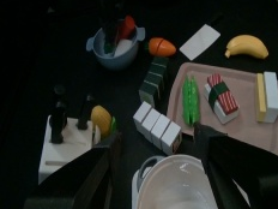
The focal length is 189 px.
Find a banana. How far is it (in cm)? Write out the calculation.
Position in the image: (246, 44)
Opposite edges: (227, 46), (265, 46)
Size in the image = 265 − 227 = 38 px
Real size ≈ 9.2 cm
Distance from the camera = focal length × real size ÷ size in the image = 189 × 9.2 ÷ 38 = 45.8 cm
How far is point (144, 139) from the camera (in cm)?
42.9
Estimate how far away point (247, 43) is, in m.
0.481
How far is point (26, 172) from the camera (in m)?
0.438
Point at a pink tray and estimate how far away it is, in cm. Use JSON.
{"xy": [240, 133], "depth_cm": 39.8}
